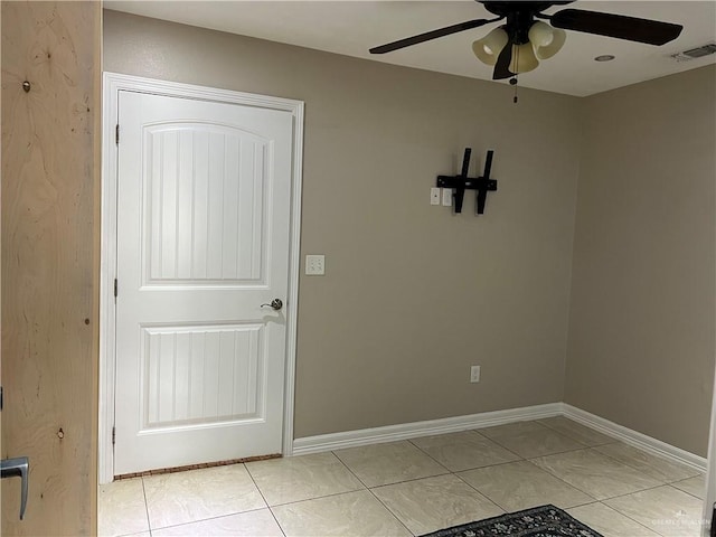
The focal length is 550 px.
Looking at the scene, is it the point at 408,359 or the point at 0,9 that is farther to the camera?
the point at 408,359

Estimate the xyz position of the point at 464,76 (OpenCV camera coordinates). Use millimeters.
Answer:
(721, -1295, 3688)

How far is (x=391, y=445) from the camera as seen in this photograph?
3566 millimetres

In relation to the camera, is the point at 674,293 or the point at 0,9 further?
the point at 674,293

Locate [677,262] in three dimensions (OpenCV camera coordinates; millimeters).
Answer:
(2022, -39, 3459)

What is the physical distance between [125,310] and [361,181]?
5.10 feet

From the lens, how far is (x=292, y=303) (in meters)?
3.28

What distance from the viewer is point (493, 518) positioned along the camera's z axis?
2678 millimetres

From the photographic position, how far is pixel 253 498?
281 cm

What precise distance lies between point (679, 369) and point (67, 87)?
3.67 meters

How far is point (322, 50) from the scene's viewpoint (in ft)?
10.6

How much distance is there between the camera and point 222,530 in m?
2.51

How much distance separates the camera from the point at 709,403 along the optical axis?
10.9 feet

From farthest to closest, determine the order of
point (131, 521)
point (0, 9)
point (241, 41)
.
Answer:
point (241, 41)
point (131, 521)
point (0, 9)

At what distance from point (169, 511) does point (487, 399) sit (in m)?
2.31

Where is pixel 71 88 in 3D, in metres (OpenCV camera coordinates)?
(-0.52, -0.33, 1.00)

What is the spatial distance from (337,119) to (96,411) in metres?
2.54

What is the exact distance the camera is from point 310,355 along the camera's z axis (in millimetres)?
3359

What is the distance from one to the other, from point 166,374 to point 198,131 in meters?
1.35

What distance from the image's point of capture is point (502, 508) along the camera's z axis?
2.79 metres

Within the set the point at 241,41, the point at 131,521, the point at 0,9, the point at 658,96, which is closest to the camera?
the point at 0,9

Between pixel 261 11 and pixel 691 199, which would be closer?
pixel 261 11

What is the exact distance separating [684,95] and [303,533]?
11.1 ft
